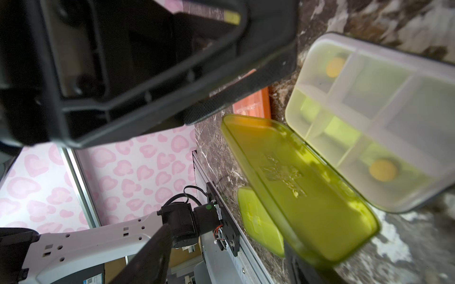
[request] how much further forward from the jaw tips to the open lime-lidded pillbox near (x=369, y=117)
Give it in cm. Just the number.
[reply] 2.0
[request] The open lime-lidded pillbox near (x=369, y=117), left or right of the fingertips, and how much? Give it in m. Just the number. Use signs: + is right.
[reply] +0.076
